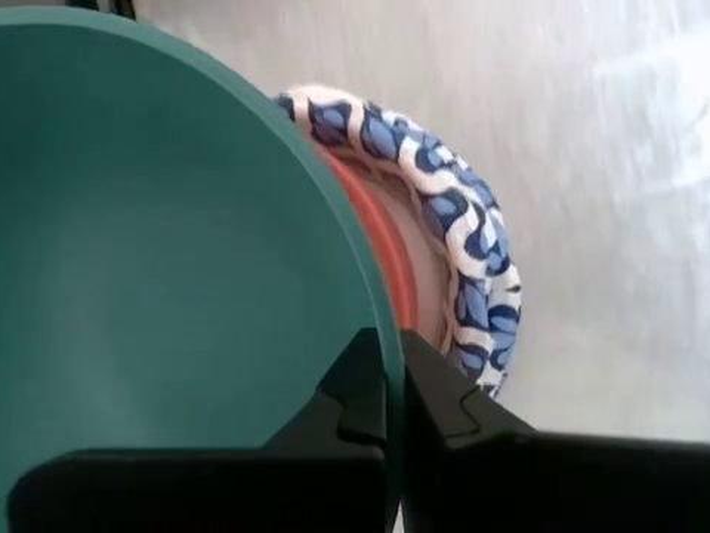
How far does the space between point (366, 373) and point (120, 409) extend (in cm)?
9.2

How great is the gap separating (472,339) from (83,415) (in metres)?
0.130

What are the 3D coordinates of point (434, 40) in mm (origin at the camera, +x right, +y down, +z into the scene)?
(36, -103, 223)

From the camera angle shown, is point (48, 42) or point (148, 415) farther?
point (148, 415)

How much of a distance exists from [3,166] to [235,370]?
8.0 cm

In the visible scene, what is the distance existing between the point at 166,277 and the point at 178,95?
0.165 ft

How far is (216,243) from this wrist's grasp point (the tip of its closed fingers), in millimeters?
52

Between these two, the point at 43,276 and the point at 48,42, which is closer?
the point at 48,42

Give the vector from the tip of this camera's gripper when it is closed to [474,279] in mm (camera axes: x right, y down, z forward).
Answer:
(38, -15, 68)

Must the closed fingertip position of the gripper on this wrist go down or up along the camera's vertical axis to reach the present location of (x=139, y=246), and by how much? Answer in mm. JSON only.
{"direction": "up", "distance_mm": 25}

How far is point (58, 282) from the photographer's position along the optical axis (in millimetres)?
133

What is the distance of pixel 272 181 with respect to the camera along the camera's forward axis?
0.111m

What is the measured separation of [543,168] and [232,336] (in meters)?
0.148

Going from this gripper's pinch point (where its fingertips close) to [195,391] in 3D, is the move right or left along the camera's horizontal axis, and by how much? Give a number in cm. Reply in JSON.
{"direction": "left", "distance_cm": 5.0}

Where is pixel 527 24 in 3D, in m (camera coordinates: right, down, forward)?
(0.072, -0.101, 0.206)

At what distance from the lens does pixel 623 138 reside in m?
0.193

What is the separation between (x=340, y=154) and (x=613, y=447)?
17.9cm

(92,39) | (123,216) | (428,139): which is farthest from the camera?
(428,139)

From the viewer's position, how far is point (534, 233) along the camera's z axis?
20.9 cm

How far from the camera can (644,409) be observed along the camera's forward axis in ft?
0.640

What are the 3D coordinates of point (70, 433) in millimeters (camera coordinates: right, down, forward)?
(-83, 48, 135)

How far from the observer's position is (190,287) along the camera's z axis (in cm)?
13.0

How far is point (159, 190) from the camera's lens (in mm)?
123

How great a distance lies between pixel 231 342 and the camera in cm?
13.0

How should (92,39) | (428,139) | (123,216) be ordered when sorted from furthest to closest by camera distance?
1. (428,139)
2. (123,216)
3. (92,39)

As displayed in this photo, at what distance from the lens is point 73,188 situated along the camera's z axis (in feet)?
0.411
